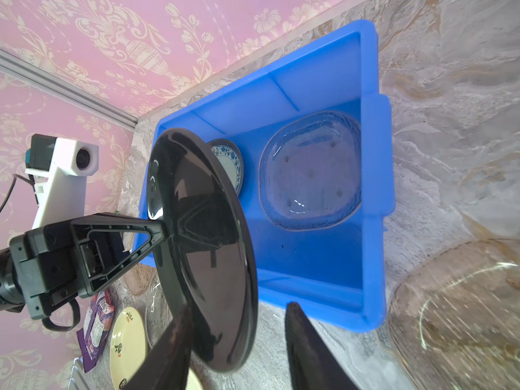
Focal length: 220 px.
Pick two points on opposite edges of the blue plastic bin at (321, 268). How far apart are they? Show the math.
Real size ≈ 25.8 cm
Edge pixels: (257, 70), (383, 319)
Apparent size = √((383 - 257)² + (319 - 70)²) = 279 px
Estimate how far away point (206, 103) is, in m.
0.33
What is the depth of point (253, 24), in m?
0.40
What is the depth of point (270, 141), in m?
0.33
